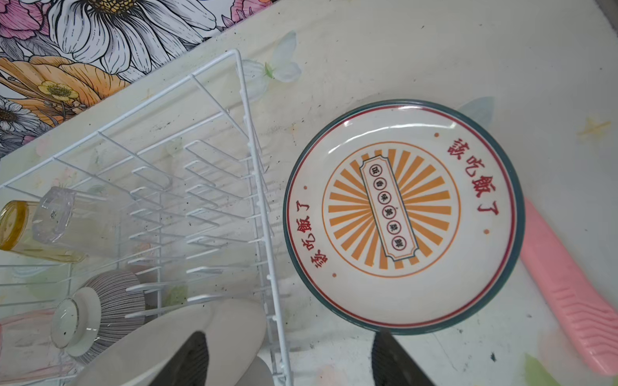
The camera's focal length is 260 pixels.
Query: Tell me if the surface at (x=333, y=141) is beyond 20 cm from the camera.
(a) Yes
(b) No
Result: a
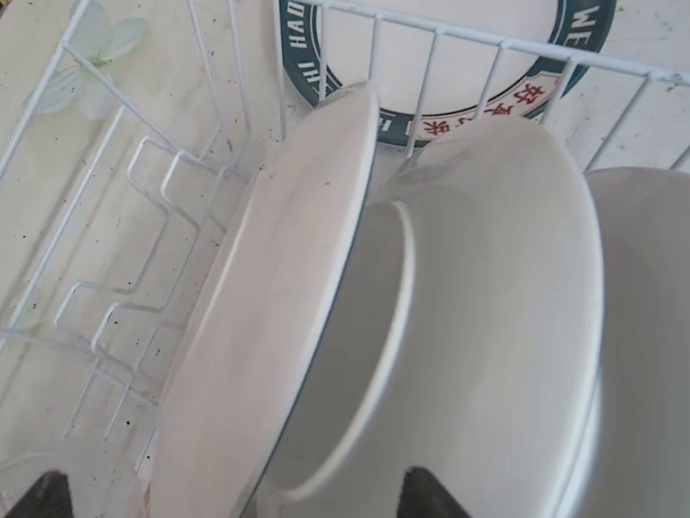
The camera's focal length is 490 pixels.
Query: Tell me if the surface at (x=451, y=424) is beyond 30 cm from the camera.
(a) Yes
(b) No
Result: b
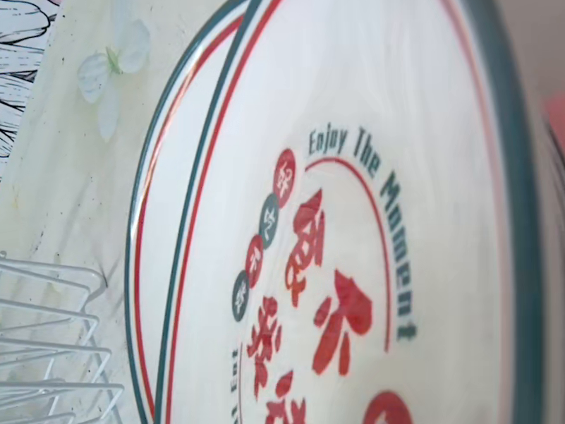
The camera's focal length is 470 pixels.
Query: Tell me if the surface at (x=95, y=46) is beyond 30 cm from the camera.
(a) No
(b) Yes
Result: b
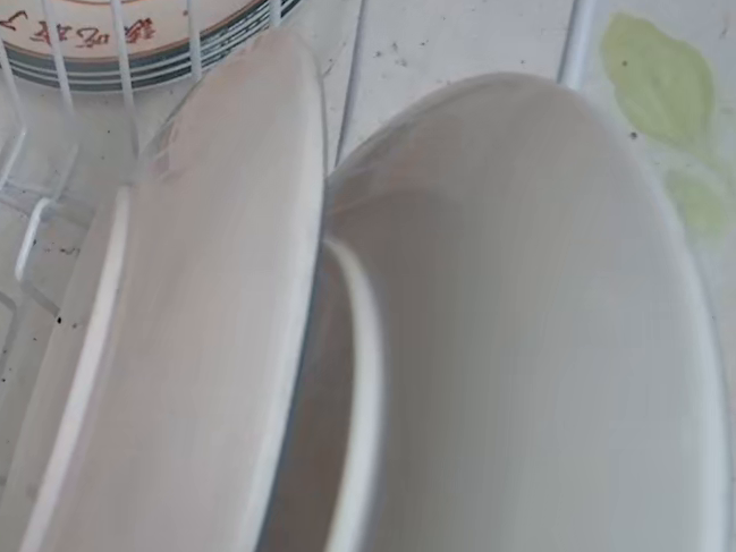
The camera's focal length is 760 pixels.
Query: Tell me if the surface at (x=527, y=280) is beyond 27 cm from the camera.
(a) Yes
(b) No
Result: b
